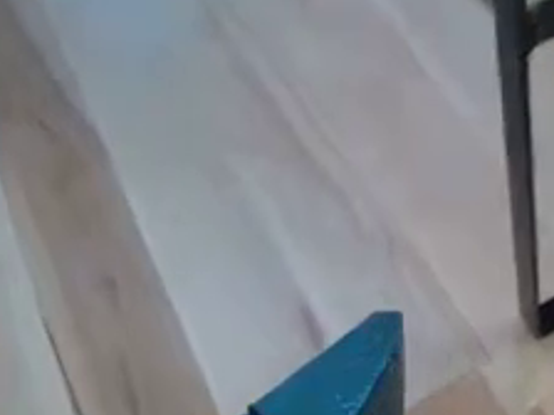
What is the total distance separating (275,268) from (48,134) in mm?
130

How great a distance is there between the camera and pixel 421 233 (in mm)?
298

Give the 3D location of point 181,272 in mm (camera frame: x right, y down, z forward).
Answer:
(-34, 25, 316)

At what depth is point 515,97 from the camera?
0.173 m

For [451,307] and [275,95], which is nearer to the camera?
[451,307]

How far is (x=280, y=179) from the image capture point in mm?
330

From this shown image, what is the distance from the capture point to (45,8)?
42.6 centimetres

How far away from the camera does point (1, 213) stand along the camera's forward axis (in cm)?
35.5

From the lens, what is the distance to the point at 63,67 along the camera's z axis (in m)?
0.398

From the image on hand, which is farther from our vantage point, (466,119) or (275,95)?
(275,95)

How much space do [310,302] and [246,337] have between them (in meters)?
0.025

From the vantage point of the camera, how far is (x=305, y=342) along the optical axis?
11.24 inches

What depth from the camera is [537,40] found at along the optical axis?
0.156 meters

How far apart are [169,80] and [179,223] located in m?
0.079

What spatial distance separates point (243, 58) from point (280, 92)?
3.0 cm

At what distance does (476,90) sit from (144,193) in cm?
14.2

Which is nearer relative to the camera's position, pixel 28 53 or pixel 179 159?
pixel 179 159

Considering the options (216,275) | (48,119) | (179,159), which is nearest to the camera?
(216,275)

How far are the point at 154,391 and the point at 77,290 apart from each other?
5.6 centimetres

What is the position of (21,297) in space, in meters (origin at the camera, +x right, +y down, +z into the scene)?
(-0.093, 0.034, 0.328)

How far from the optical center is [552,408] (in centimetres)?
24.8

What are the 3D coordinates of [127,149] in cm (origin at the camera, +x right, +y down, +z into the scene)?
(-6.0, -2.4, 35.8)

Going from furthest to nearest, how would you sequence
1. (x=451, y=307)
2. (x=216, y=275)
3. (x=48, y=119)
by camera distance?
(x=48, y=119), (x=216, y=275), (x=451, y=307)
